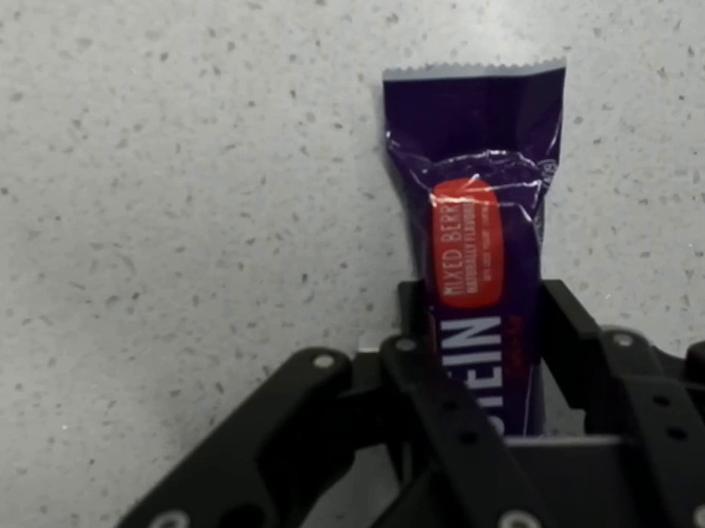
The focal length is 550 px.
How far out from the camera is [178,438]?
179 mm

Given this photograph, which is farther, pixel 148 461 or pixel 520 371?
pixel 148 461

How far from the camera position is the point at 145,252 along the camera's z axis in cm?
16.8

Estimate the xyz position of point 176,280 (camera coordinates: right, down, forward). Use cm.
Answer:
(-5.3, 0.5, 16.9)

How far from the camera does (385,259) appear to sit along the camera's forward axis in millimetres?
168

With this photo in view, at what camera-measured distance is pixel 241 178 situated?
163 millimetres

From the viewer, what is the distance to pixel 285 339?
0.173m

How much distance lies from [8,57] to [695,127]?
198 millimetres

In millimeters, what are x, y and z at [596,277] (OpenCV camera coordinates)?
(76, 4, 169)

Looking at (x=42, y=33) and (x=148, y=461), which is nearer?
(x=42, y=33)

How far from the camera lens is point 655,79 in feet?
0.516

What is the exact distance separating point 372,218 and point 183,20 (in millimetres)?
76

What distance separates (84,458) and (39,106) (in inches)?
4.25

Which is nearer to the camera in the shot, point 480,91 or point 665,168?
point 480,91

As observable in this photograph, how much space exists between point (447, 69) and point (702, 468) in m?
0.111

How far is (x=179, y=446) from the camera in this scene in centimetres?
18.0

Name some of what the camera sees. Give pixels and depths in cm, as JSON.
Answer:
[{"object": "bar", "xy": [482, 249], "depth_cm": 15.0}, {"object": "red label", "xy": [464, 281], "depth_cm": 15.2}]

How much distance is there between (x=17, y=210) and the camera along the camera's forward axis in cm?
16.5
